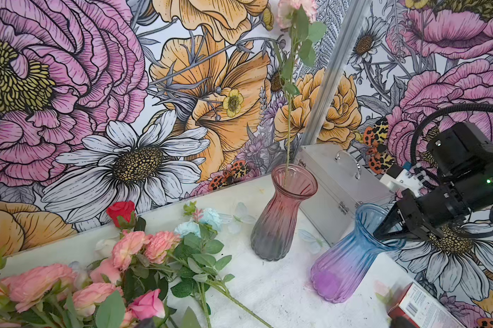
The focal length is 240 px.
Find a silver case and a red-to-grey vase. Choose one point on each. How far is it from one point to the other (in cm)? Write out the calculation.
Silver case: pixel (340, 184), depth: about 62.4 cm
Red-to-grey vase: pixel (278, 220), depth: about 51.8 cm
Difference across the image: about 18.3 cm
Depth difference = 62.4 - 51.8 = 10.6 cm
Distance = sqrt(difference across the image^2 + depth difference^2) = sqrt(18.3^2 + 10.6^2) = 21.1 cm
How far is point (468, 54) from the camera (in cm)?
52.2
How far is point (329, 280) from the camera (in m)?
0.522
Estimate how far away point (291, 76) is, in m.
0.471
